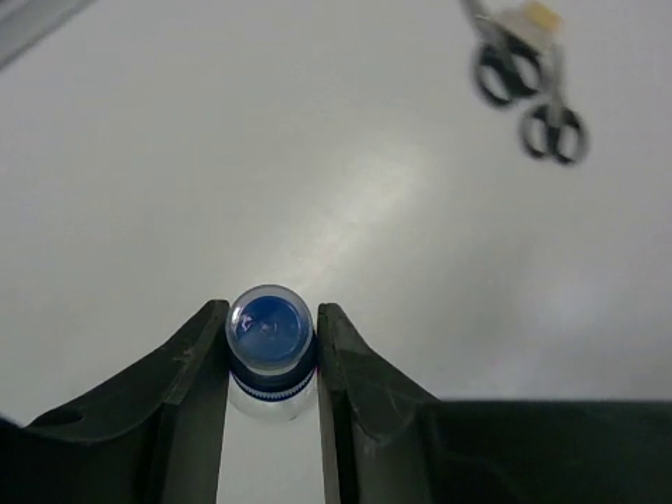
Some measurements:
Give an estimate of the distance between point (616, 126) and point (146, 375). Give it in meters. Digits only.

0.536

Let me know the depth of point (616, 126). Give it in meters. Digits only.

0.523

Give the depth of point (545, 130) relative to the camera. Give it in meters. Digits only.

0.504

